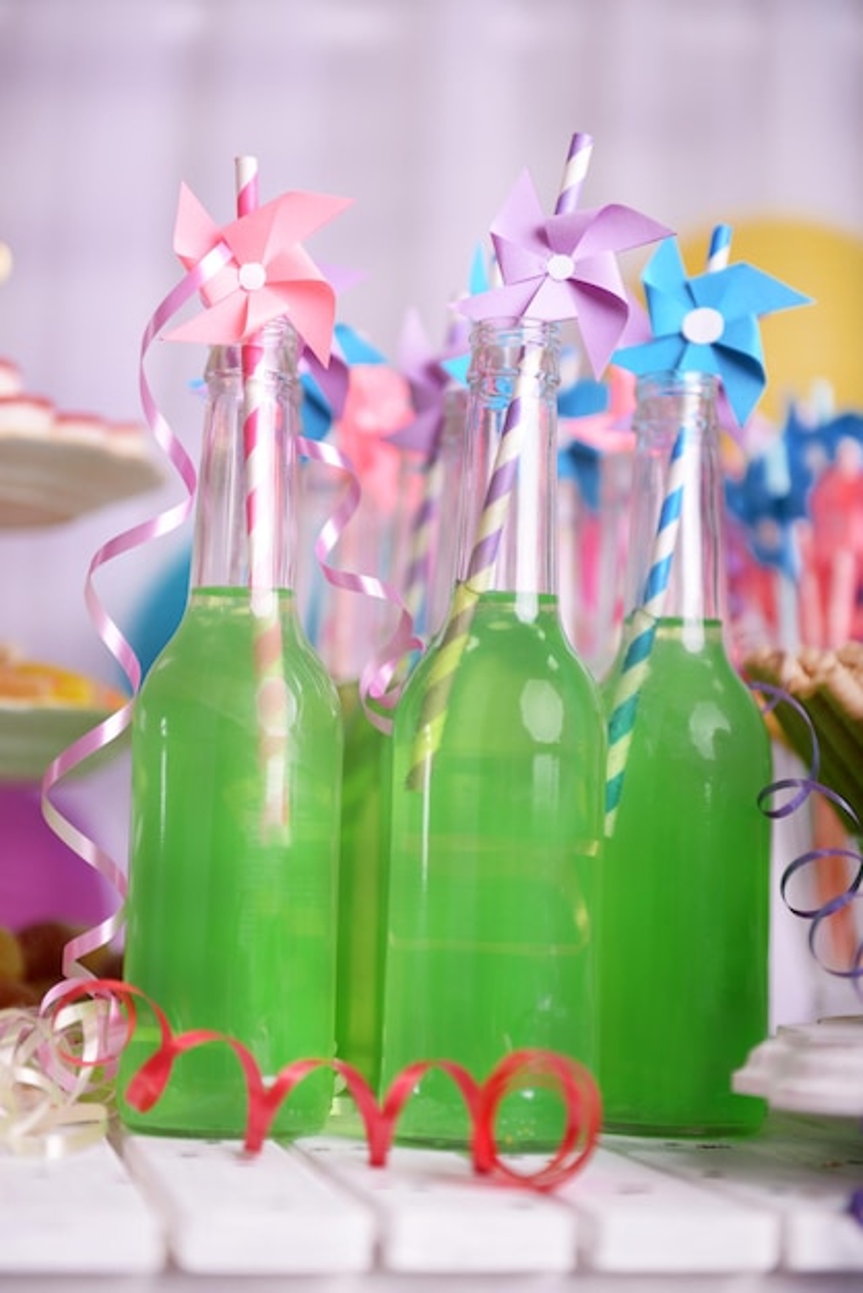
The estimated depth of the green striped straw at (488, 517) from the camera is 758 millimetres.
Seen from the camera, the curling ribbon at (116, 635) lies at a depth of 810 millimetres.
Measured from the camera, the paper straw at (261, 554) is 762 millimetres away.
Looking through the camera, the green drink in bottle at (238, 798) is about 740 millimetres away.
